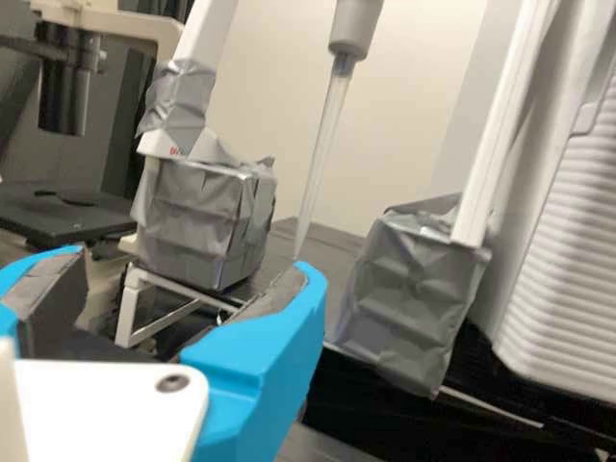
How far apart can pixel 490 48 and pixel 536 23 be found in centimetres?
26.2

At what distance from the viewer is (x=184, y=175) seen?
0.383 metres

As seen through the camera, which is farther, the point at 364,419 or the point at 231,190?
the point at 364,419

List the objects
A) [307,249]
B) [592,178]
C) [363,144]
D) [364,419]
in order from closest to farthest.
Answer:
[592,178] → [364,419] → [307,249] → [363,144]

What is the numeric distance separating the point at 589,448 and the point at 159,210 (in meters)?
0.405

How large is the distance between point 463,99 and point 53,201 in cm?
53.5

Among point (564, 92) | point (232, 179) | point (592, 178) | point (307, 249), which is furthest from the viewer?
point (307, 249)

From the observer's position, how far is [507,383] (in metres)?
0.363

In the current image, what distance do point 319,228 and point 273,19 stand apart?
18.71 inches

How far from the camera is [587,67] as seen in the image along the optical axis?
0.930ft

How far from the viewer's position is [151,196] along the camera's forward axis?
39.5 cm

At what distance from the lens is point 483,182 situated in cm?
28.9

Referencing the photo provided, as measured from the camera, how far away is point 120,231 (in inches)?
18.37

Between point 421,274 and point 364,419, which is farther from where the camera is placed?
point 364,419

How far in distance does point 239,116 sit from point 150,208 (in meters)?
0.626

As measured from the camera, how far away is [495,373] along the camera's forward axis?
314mm

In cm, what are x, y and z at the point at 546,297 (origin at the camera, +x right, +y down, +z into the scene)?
(15.2, 4.2, 27.0)

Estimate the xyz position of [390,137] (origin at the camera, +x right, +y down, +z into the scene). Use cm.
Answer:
(17.6, -20.2, 89.5)

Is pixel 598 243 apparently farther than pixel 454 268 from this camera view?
No

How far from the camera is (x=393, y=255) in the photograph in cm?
31.1

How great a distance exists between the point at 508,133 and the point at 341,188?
65.4 centimetres

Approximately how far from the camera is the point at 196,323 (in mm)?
599

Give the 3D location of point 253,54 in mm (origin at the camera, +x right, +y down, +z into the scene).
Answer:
(-121, -399, 948)
